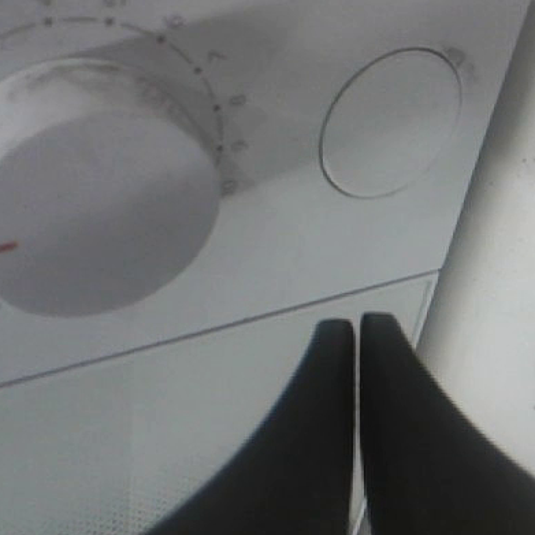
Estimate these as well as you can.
The round button located at <390, 123> width? Report lengths in mm. Answer in a sentence.
The true width of the round button located at <390, 123> is 34 mm.
Seen from the camera, which is farther off, the dial located at <81, 207> or the round button located at <390, 123>? Answer in a sentence.
Depth comparison of the dial located at <81, 207> and the round button located at <390, 123>: the farther is the round button.
